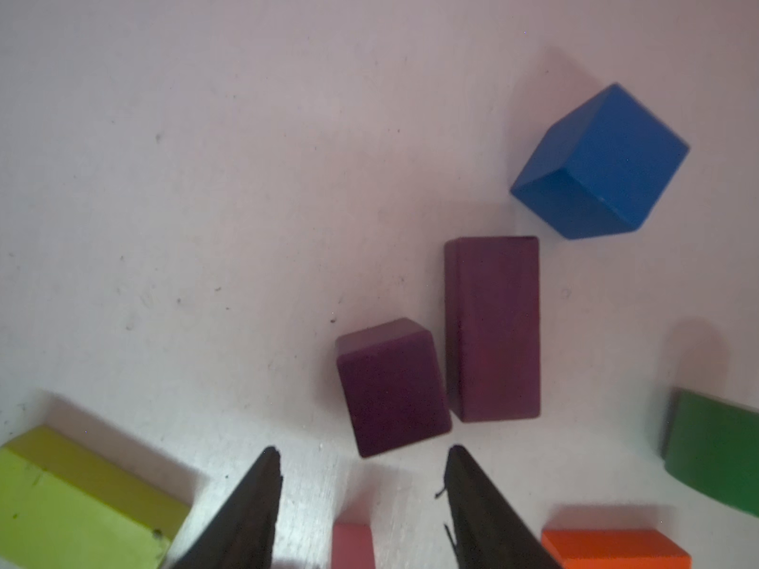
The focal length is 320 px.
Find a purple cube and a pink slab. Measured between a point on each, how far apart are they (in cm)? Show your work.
Purple cube: at (392, 389), depth ≈ 9.4 cm
Pink slab: at (353, 545), depth ≈ 11.3 cm
Gap across the image ≈ 5.9 cm
Depth gap = 11.3 - 9.4 = 1.9 cm
Straight-line distance = sqrt(gap across the image^2 + depth gap^2) = sqrt(5.9^2 + 1.9^2) = 6.2 cm
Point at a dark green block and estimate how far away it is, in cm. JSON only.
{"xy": [735, 454], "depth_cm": 10.6}
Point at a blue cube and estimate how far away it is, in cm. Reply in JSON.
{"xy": [601, 160], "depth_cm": 9.6}
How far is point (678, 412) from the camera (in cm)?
12.2
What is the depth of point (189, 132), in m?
0.115
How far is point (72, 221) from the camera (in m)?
0.113
